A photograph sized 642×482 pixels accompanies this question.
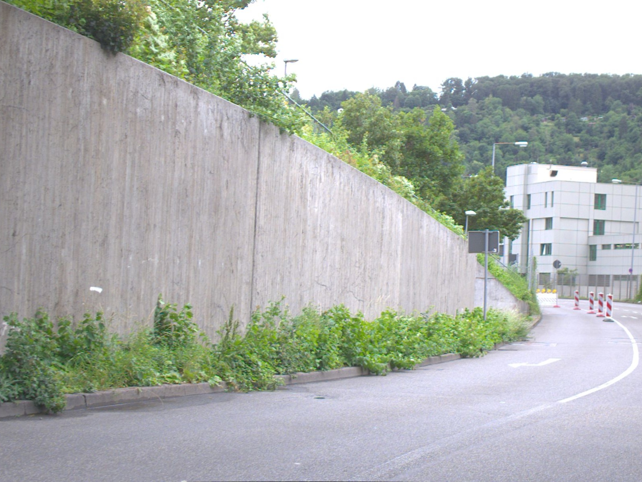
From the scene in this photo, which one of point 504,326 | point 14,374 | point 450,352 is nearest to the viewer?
point 14,374

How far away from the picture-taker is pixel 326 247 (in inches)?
902

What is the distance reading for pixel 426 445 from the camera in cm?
1098

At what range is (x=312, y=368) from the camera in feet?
60.3

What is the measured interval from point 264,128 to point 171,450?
10372mm

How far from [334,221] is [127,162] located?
25.1ft

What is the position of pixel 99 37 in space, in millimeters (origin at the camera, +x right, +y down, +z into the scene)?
(-2544, -2321, 15717)

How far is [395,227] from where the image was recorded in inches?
1088

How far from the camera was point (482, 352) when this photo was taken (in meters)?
28.5

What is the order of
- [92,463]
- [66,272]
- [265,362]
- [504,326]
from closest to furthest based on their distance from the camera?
[92,463] → [66,272] → [265,362] → [504,326]

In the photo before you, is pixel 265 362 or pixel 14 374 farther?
pixel 265 362

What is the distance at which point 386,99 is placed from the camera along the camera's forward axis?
51.8 meters

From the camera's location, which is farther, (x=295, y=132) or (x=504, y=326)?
(x=504, y=326)

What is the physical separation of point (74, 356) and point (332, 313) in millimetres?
8144

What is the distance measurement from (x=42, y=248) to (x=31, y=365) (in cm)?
245

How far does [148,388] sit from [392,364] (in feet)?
23.2

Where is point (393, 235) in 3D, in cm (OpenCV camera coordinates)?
(144, -11, 2748)

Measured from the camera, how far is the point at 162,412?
1349cm

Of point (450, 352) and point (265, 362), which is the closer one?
point (265, 362)

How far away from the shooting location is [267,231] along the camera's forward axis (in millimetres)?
20151

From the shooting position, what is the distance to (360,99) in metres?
52.0

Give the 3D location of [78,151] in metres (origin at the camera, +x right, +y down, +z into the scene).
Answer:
(-2.69, -0.98, 15.17)

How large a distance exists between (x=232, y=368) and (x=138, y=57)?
383 cm
